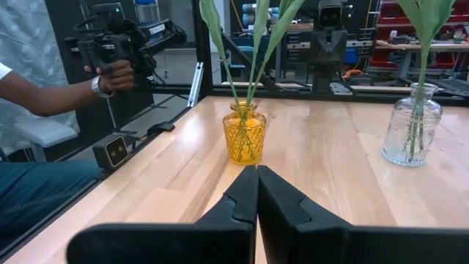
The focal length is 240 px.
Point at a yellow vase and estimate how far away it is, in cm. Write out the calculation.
Pixel: (245, 122)
Endpoints: (225, 133), (264, 133)
Size in pixels = 264 - 225 = 39 px
Physical size ~ 6.4 cm
Distance from the camera = focal length * physical size / size in pixels = 240 * 6.4 / 39 = 39.4 cm
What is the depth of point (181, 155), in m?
0.439
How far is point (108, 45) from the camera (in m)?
0.575
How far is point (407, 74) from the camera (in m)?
2.864
